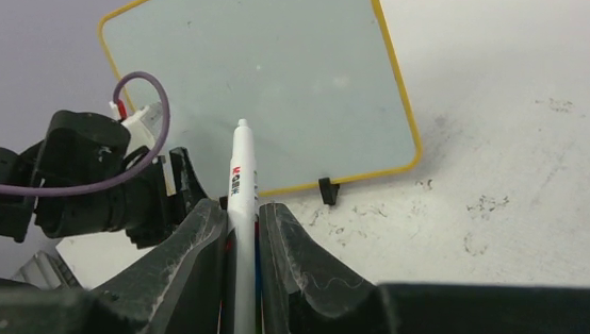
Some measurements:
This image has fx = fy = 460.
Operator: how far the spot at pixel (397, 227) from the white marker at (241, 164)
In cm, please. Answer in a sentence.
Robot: Taking depth into account, the spot at pixel (397, 227) and the white marker at (241, 164) are 36.0 centimetres apart.
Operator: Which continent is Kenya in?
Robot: Kenya is in Africa.
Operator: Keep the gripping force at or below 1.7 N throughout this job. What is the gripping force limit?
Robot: 1.7 N
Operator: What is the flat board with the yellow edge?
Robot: It looks like a small whiteboard with a yellow frame.
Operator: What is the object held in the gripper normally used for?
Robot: Writing or drawing
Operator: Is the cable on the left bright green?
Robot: No, the cable on the left is purple.
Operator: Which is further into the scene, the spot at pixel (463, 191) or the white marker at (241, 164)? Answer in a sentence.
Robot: Of the pair the spot at pixel (463, 191) and the white marker at (241, 164), the one farther out is the spot at pixel (463, 191).
